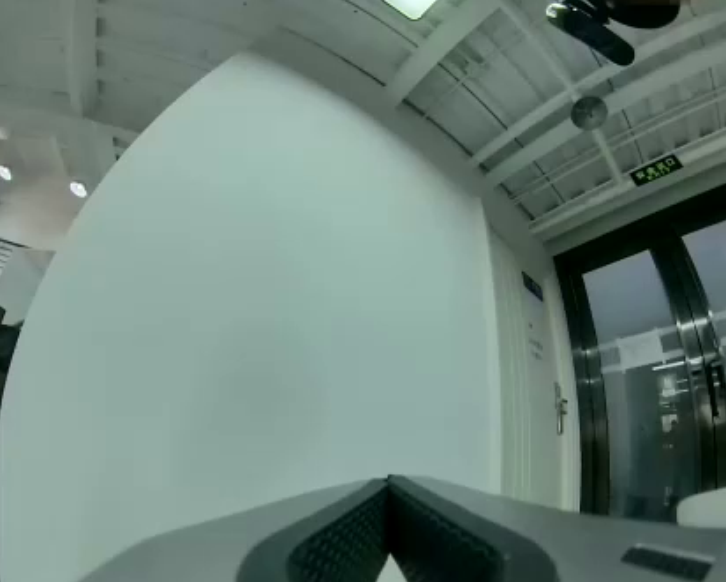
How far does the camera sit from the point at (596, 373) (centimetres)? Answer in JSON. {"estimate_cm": 149.1}
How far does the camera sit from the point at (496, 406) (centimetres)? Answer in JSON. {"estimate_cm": 88.2}
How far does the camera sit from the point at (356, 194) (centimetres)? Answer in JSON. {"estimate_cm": 88.4}
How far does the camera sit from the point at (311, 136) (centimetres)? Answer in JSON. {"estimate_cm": 88.6}
